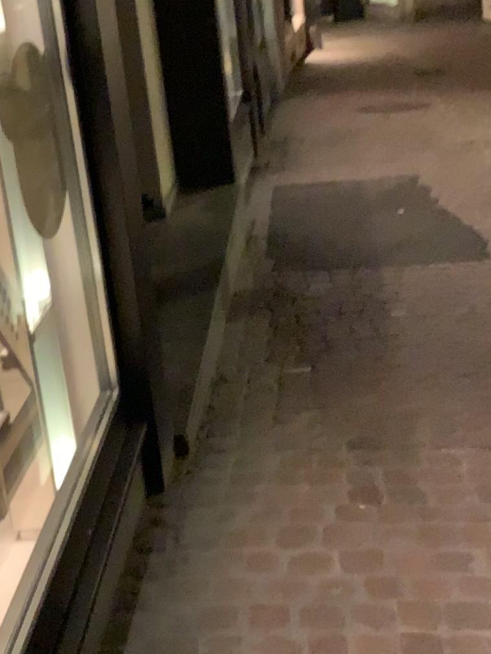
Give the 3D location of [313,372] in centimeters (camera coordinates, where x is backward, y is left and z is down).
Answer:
(-358, -23, 15)

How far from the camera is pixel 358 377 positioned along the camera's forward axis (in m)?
3.51

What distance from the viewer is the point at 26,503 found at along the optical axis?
2824 mm

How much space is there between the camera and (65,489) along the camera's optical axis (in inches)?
85.2

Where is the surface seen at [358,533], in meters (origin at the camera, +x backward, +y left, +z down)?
(-2.55, -0.26, 0.49)

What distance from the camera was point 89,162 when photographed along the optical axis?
2475mm

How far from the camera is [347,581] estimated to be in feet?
7.74

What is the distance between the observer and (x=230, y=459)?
298 cm

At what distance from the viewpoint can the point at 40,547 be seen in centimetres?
206

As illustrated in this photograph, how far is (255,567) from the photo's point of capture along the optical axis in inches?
96.0

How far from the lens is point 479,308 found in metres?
4.09
